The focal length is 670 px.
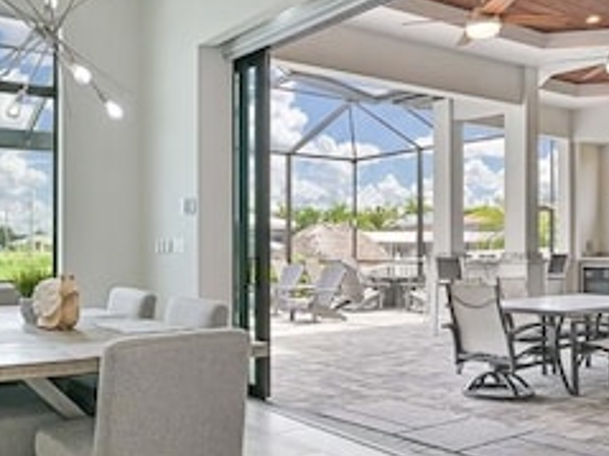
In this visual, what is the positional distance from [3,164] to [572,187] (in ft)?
28.9

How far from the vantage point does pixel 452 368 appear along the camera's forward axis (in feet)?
20.9

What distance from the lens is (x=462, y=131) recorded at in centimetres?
929

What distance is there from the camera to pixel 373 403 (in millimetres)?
4802

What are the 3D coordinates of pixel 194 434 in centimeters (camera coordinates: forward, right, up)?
(196, -34, -63)

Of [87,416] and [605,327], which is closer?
[87,416]

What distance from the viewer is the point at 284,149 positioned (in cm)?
1158

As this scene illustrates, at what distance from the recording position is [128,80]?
549 cm

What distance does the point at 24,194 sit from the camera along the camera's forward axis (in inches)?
201

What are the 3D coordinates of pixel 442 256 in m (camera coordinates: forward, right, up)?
(8.60, 1.65, -0.38)

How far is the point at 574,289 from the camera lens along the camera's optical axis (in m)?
10.5

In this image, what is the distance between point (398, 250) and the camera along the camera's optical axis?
43.1ft

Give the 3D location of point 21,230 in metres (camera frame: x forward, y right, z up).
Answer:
(5.08, -2.28, -0.02)

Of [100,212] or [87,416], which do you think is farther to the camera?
[100,212]

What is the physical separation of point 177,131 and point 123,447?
3.56 metres

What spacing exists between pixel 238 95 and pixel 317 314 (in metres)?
5.78

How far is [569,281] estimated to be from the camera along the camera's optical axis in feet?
33.6

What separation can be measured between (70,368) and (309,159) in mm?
10056

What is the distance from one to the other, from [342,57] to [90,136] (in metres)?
2.92

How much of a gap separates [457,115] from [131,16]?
4905 mm

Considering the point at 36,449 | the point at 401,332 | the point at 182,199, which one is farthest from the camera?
the point at 401,332

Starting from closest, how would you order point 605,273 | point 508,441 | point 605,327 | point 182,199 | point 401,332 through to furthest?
1. point 508,441
2. point 182,199
3. point 605,327
4. point 401,332
5. point 605,273

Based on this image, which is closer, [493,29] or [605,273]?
[493,29]
